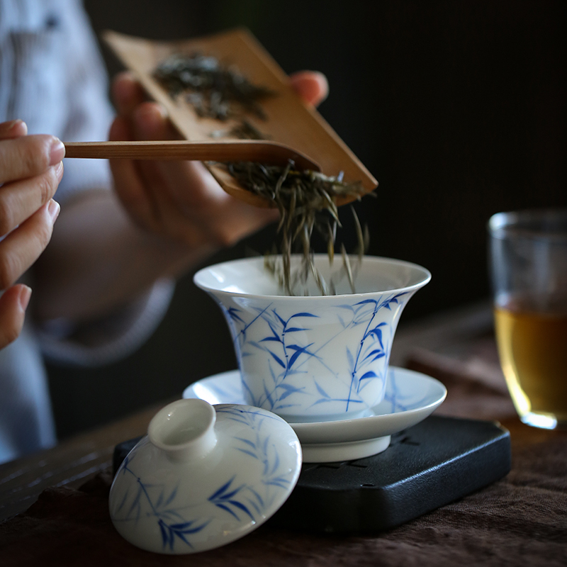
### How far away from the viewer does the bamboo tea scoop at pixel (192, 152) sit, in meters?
0.383 m.

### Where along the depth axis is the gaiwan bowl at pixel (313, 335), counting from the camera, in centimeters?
36.7 cm.

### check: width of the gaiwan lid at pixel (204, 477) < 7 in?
Yes.

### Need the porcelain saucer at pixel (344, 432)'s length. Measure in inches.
3.9 in.

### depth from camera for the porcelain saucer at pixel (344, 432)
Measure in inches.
14.1 in.

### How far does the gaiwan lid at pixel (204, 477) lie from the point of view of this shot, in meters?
0.326 m.

